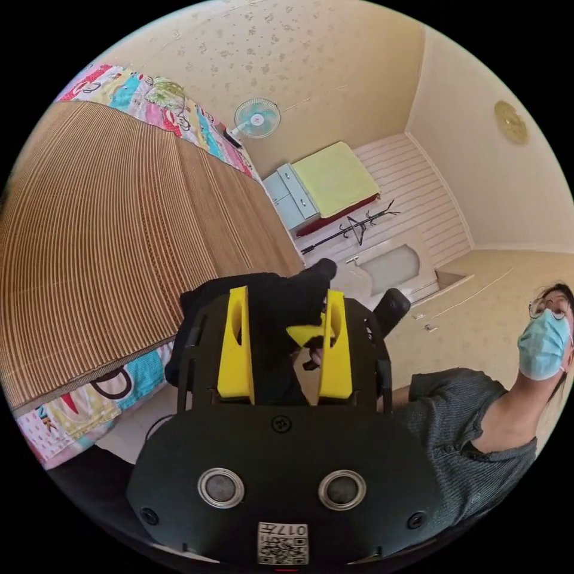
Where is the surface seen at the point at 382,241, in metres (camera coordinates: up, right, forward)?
(0.747, 1.353, 2.171)

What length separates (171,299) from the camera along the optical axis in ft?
0.931

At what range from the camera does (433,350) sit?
2.591 feet

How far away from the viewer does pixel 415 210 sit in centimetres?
193.4

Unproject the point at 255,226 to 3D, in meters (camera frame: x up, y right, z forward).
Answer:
(0.312, -0.160, 0.750)

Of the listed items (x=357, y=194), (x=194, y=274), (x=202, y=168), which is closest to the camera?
(x=194, y=274)

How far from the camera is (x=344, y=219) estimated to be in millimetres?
2181

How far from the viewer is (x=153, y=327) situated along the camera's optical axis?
23.0 cm

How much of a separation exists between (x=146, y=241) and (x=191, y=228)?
0.150 meters

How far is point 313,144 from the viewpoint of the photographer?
171.4cm

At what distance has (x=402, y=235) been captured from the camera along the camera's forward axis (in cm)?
207.0

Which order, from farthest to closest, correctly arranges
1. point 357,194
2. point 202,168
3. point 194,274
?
point 357,194, point 202,168, point 194,274

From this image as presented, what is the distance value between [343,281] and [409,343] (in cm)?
155.4

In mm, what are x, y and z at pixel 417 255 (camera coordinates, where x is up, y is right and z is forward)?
(574, 1928, 2061)

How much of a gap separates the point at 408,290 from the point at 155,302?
9.286 ft

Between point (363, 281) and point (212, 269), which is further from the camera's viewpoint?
point (363, 281)

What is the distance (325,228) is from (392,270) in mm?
1187

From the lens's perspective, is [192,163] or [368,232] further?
[368,232]

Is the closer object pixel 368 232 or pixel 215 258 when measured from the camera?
pixel 215 258

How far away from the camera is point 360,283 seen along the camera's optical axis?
2419mm

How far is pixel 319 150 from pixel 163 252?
259.0cm

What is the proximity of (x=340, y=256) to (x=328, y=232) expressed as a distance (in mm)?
385

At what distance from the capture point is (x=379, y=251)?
2.213m
